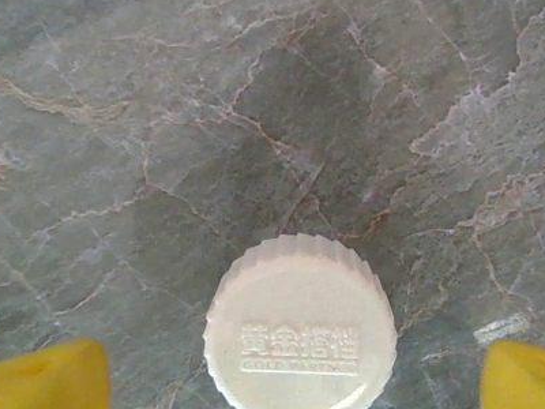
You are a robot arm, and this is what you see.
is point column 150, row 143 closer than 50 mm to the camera No.
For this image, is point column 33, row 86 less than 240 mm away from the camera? Yes.
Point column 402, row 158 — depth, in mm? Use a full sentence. Point column 402, row 158 is at a depth of 118 mm.
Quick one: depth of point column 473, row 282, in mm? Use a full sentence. The camera sees point column 473, row 282 at a depth of 124 mm.
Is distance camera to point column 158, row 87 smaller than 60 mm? No.
